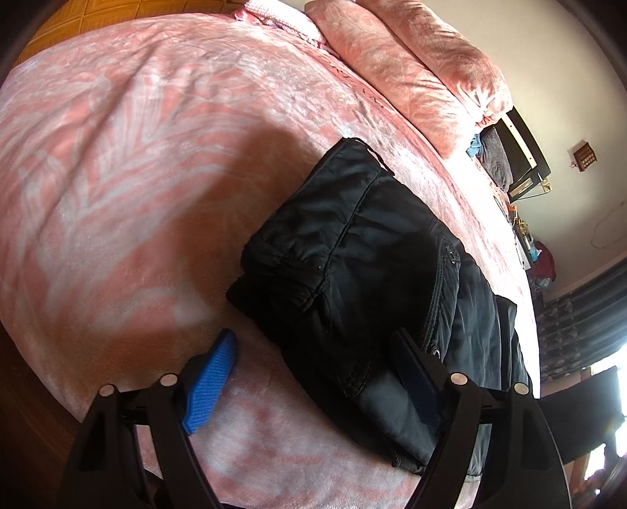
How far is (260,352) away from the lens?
0.11 m

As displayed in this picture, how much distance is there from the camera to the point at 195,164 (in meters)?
0.13

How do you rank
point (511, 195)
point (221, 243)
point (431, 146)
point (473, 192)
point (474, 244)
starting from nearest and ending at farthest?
1. point (221, 243)
2. point (474, 244)
3. point (431, 146)
4. point (473, 192)
5. point (511, 195)

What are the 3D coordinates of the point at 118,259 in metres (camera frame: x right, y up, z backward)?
(-0.091, 0.003, -0.085)

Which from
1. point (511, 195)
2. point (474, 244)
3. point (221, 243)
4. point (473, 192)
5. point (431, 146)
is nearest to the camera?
point (221, 243)

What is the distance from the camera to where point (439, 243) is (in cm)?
14.7

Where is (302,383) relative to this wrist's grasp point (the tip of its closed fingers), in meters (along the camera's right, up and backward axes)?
(-0.005, -0.023, 0.024)

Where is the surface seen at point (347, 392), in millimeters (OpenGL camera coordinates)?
(14, -51, -86)

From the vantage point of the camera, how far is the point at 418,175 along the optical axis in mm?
328

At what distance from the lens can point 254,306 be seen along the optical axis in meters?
0.11

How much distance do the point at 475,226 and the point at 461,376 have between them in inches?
19.19

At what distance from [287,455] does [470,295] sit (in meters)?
0.17

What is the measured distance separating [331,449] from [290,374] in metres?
0.05

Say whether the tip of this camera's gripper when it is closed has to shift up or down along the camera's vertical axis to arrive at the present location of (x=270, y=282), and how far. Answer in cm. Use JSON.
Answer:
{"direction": "up", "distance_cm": 2.8}

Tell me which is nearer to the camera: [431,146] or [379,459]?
[379,459]

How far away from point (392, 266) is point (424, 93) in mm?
583

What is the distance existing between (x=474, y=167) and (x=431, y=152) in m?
0.81

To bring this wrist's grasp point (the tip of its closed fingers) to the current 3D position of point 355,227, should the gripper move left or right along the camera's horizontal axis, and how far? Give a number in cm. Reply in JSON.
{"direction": "right", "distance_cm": 2.4}

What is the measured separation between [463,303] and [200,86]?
0.949 feet

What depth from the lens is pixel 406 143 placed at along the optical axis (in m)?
0.37

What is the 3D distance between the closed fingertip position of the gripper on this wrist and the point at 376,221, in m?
0.07

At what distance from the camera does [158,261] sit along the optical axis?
0.10m

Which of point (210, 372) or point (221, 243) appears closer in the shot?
point (210, 372)

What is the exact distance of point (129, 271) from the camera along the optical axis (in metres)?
0.09

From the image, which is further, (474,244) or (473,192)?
(473,192)

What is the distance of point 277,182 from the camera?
161 mm

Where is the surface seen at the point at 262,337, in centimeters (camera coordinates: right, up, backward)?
(-2.5, -3.5, -11.1)
